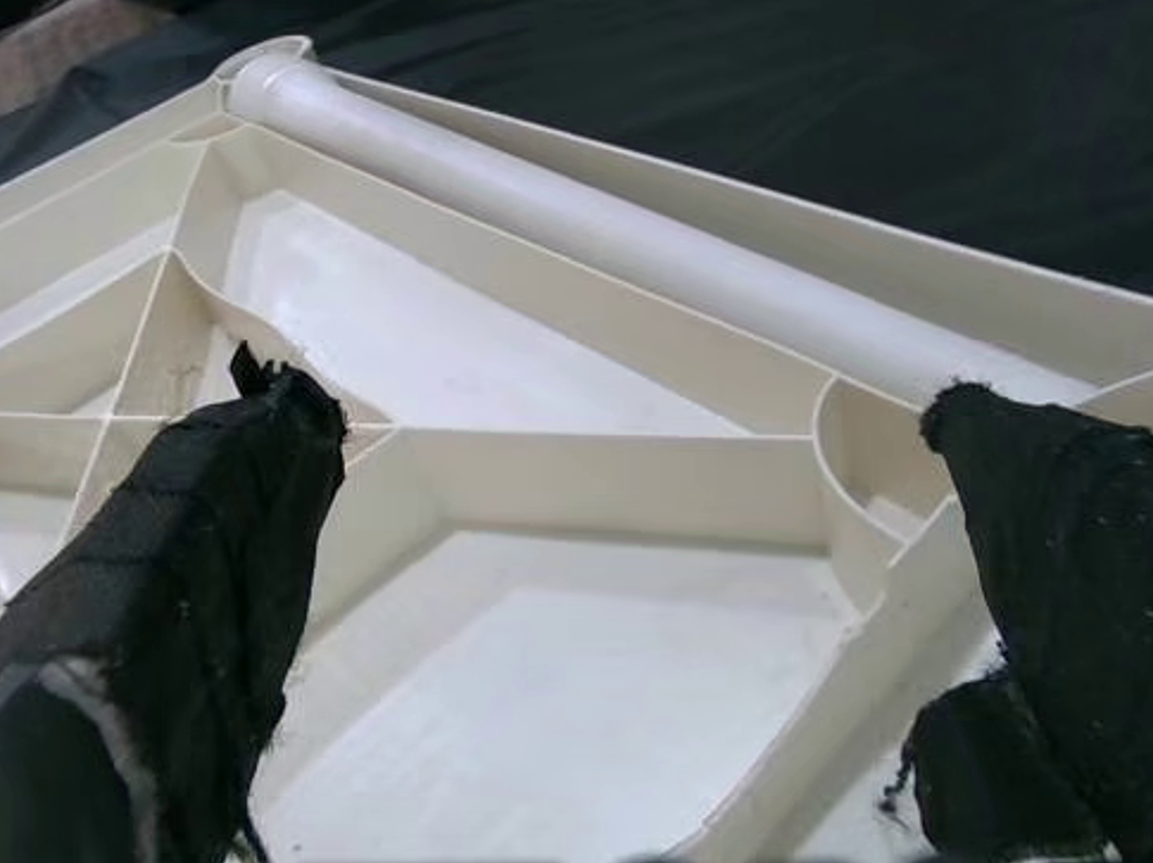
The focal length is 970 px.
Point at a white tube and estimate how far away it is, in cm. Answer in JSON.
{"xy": [873, 343], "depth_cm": 22.6}
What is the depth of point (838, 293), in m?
0.24
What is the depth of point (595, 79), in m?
0.47
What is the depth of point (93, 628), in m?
0.06
